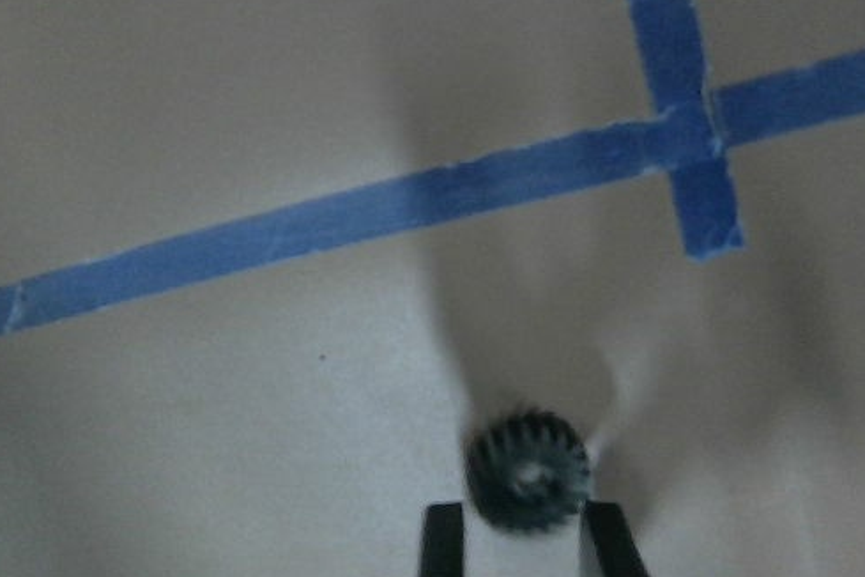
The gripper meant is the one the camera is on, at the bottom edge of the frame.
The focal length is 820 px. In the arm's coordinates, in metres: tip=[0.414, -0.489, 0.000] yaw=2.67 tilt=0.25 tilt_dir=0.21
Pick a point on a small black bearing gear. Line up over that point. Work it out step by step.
Small black bearing gear: pixel (526, 475)
Going straight down, the gripper lands at: (527, 551)
Error right in the picture: about 0.000 m
Error up in the picture: about 0.019 m
Picture right, in the arm's axes = (cos(yaw), sin(yaw)) = (cos(2.67), sin(2.67)) = (-0.891, 0.454)
Picture up, in the arm's axes = (-sin(yaw), cos(yaw)) = (-0.454, -0.891)
Move = error right * picture right + error up * picture up = 0.000 * (-0.891, 0.454) + 0.019 * (-0.454, -0.891) = (-0.009, -0.017) m
Goal = tip + move = (0.414, -0.489) + (-0.009, -0.017) = (0.405, -0.506) m
Length of the move = sqrt((-0.009)^2 + (-0.017)^2) = 0.019 m
Lined up already (within 0.02 m)? 0.019 < 0.02, so yes
